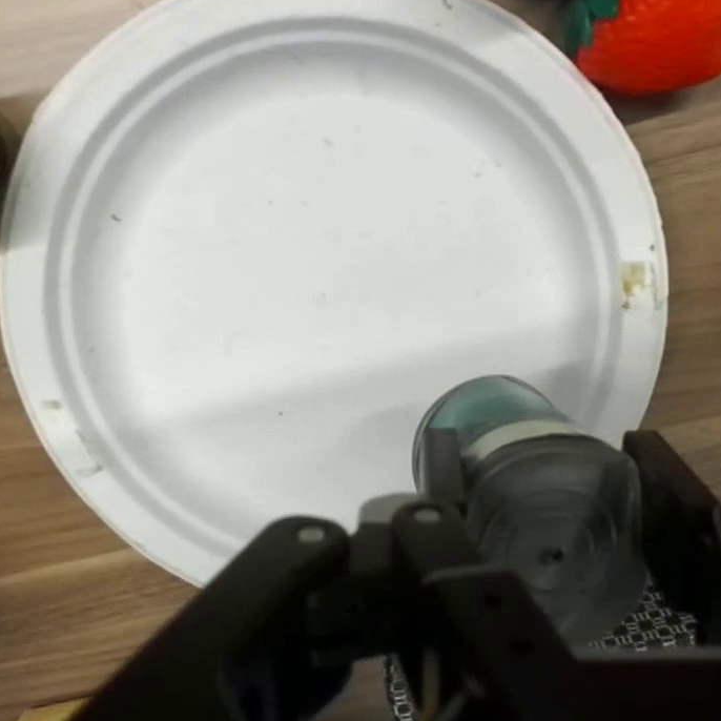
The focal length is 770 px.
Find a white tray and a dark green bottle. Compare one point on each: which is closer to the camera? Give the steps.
White tray: at (315, 253), depth ≈ 26.6 cm
Dark green bottle: at (493, 406), depth ≈ 18.5 cm
Compare the depths: 18.5 < 26.6
Closer to the camera: dark green bottle
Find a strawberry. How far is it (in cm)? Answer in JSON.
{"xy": [658, 37], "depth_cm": 21.3}
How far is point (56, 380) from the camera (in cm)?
25.9
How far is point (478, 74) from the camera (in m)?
0.240
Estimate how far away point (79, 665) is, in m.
0.311
